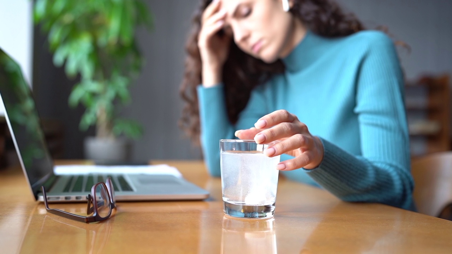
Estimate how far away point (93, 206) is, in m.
0.554
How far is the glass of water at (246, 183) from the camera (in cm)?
52.8
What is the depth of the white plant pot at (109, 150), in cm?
307.8
